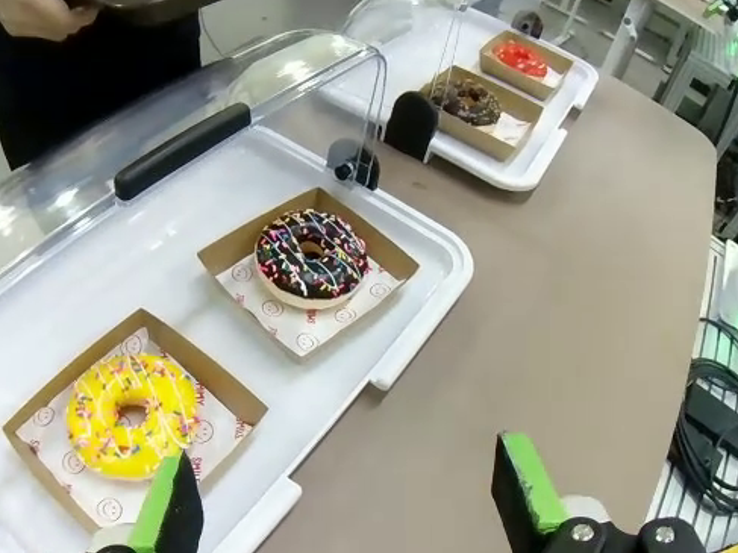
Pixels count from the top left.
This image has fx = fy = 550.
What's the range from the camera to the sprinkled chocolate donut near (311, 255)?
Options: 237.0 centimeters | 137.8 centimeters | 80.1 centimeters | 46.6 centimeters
46.6 centimeters
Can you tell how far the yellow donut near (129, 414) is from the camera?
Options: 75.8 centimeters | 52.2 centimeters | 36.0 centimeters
36.0 centimeters
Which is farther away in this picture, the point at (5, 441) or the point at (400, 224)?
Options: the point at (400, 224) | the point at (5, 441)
the point at (400, 224)
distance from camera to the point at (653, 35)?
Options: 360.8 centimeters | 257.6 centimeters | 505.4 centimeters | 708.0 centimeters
360.8 centimeters
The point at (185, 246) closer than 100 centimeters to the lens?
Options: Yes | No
Yes
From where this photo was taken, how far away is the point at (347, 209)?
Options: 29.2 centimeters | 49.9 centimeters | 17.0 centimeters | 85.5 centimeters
49.9 centimeters
